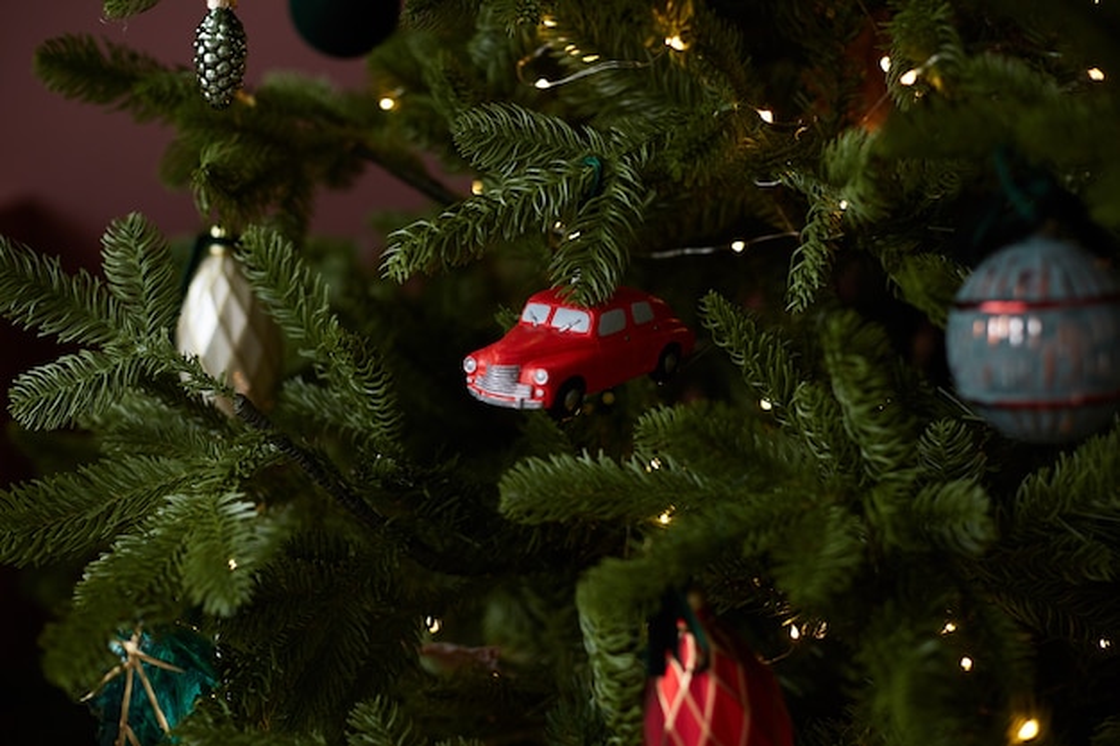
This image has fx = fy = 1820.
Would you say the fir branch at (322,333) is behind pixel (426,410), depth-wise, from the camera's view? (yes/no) no
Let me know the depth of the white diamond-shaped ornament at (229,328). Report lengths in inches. Somewhere near 31.2in.
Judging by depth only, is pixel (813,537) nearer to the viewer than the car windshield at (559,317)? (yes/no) yes
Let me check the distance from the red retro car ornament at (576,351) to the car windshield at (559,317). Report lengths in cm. Best guess: 1.9cm.
